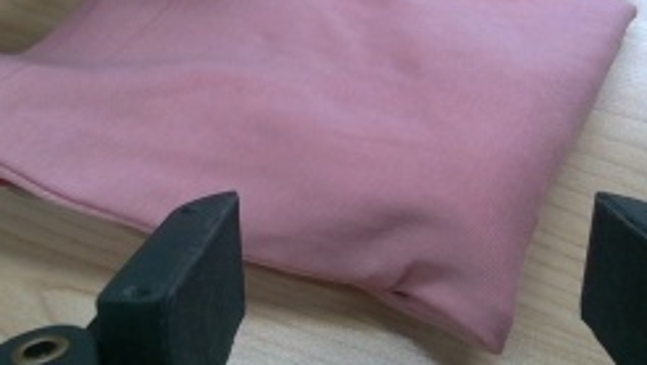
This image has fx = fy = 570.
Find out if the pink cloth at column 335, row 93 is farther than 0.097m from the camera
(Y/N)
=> Y
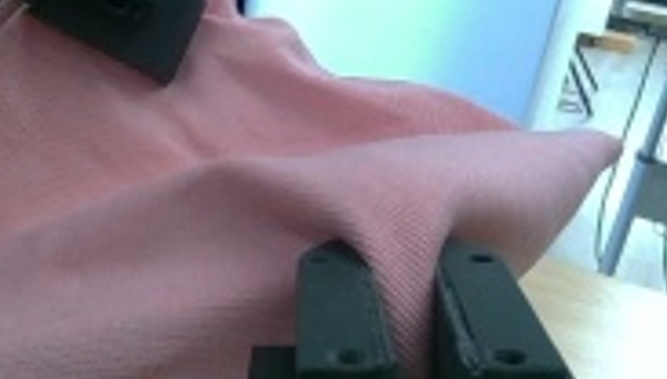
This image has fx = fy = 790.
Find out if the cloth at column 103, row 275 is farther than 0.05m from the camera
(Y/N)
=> Y
